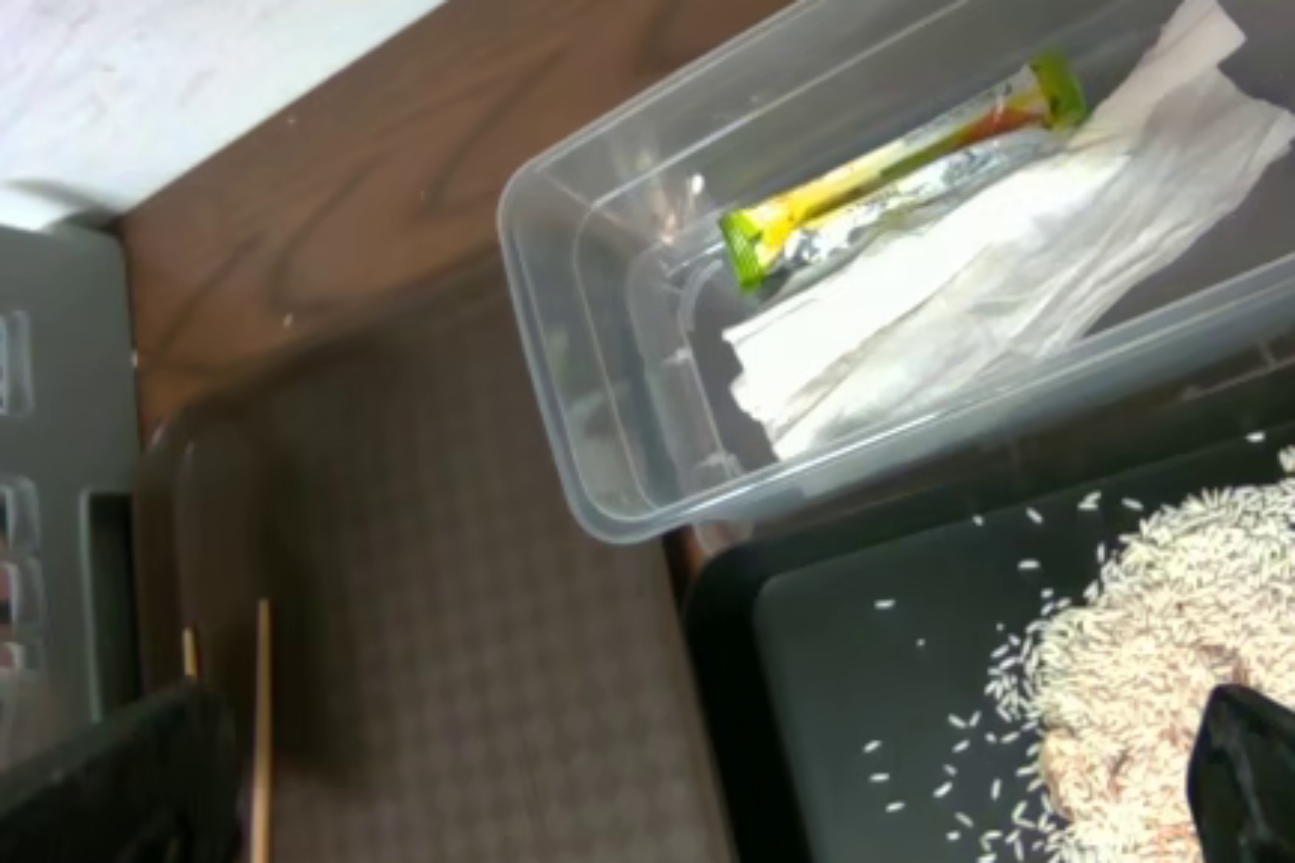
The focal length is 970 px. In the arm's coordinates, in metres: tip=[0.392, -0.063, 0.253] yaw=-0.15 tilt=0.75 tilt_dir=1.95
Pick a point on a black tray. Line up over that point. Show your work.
Black tray: pixel (860, 688)
Going straight down, the gripper lands at: (1036, 661)
Offset right in the image ≈ -0.061 m
Offset up in the image ≈ -0.010 m
Image right, in the arm's axes = (cos(yaw), sin(yaw)) = (cos(-0.15), sin(-0.15)) = (0.989, -0.149)
Image up, in the arm's axes = (-sin(yaw), cos(yaw)) = (0.149, 0.989)
Move = offset right * image right + offset up * image up = -0.061 * (0.989, -0.149) + (-0.010) * (0.149, 0.989) = (-0.062, -0.001) m
New position = tip + move = (0.392, -0.063) + (-0.062, -0.001) = (0.330, -0.064) m
Length of the move = sqrt((-0.062)^2 + (-0.001)^2) = 0.062 m
Lined up before the move (within 0.02 m)? 0.062 >= 0.02, so no
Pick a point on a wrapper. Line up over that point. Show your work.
Wrapper: pixel (905, 159)
Going straight down, the gripper lands at: (1036, 661)
Offset right in the image ≈ -0.030 m
Offset up in the image ≈ 0.172 m
Image right, in the arm's axes = (cos(yaw), sin(yaw)) = (cos(-0.15), sin(-0.15)) = (0.989, -0.149)
Image up, in the arm's axes = (-sin(yaw), cos(yaw)) = (0.149, 0.989)
Move = offset right * image right + offset up * image up = -0.030 * (0.989, -0.149) + 0.172 * (0.149, 0.989) = (-0.004, 0.175) m
New position = tip + move = (0.392, -0.063) + (-0.004, 0.175) = (0.388, 0.112) m
Length of the move = sqrt((-0.004)^2 + 0.175^2) = 0.175 m
Lined up before the move (within 0.02 m)? 0.175 >= 0.02, so no
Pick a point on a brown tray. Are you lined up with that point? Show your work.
Brown tray: pixel (472, 628)
Going straight down, the gripper lands at: (1036, 661)
Offset right in the image ≈ -0.231 m
Offset up in the image ≈ 0.008 m
Image right, in the arm's axes = (cos(yaw), sin(yaw)) = (cos(-0.15), sin(-0.15)) = (0.989, -0.149)
Image up, in the arm's axes = (-sin(yaw), cos(yaw)) = (0.149, 0.989)
Move = offset right * image right + offset up * image up = -0.231 * (0.989, -0.149) + 0.008 * (0.149, 0.989) = (-0.227, 0.042) m
New position = tip + move = (0.392, -0.063) + (-0.227, 0.042) = (0.165, -0.021) m
Length of the move = sqrt((-0.227)^2 + 0.042^2) = 0.231 m
Lined up (within 0.02 m)? 0.231 >= 0.02, so no
